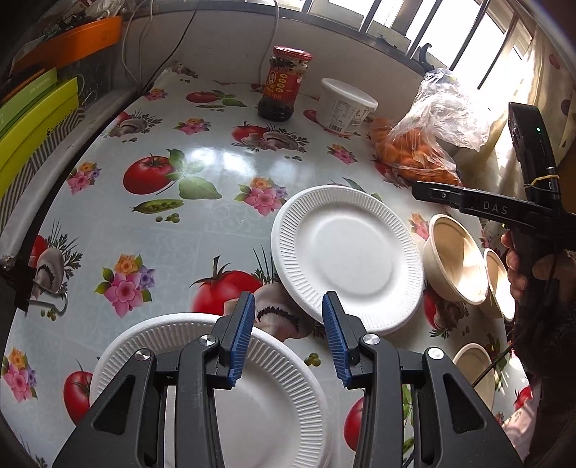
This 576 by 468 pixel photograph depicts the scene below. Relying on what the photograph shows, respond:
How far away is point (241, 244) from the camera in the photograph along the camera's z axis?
0.204m

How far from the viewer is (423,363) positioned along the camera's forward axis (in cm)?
6.3

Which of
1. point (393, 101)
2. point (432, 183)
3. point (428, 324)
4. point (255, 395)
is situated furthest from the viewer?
point (393, 101)

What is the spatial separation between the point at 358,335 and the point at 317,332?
0.103 meters

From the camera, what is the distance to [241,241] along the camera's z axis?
0.673ft

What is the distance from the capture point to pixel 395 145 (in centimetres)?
34.6

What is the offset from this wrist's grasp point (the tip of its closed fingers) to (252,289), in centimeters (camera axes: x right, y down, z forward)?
(-2.9, 0.5, 5.3)

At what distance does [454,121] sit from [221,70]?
50.6 cm

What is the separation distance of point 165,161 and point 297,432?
1.021ft

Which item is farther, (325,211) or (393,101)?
(393,101)

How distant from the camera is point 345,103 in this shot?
1.074 feet

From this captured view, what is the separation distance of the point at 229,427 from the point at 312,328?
10.9 cm

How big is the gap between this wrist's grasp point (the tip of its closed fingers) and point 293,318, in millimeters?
57

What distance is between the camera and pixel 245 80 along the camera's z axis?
0.423m

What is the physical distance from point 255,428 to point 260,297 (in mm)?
110

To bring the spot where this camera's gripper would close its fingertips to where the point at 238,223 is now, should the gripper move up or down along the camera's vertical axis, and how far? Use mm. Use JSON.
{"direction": "up", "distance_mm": 53}

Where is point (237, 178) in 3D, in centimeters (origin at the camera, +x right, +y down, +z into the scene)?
(-5.7, -7.4, 24.8)

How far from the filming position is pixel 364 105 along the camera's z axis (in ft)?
1.060

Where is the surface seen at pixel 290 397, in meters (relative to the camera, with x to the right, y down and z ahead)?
(0.003, 0.113, 0.132)

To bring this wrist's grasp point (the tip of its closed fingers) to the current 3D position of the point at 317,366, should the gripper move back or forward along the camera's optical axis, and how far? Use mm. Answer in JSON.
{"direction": "forward", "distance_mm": 30}

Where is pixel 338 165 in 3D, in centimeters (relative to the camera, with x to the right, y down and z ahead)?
(8.1, -11.8, 32.2)

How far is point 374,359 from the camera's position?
67mm

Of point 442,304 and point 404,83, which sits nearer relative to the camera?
point 442,304

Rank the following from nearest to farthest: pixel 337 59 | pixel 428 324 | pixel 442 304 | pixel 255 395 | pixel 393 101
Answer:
pixel 255 395 → pixel 428 324 → pixel 442 304 → pixel 337 59 → pixel 393 101

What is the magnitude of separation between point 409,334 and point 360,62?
1.840ft

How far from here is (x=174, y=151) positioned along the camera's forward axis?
24.7 centimetres
